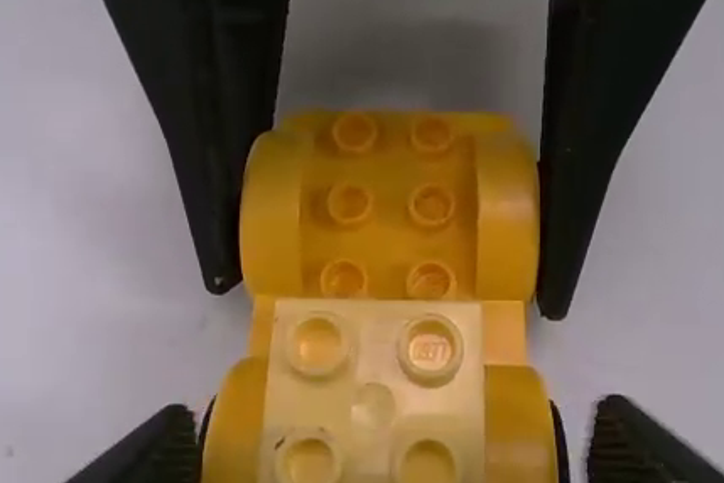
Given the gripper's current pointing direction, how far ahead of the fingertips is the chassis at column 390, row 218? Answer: 4.4 cm along the approach axis.
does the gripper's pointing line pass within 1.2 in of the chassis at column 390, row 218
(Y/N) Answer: Y.
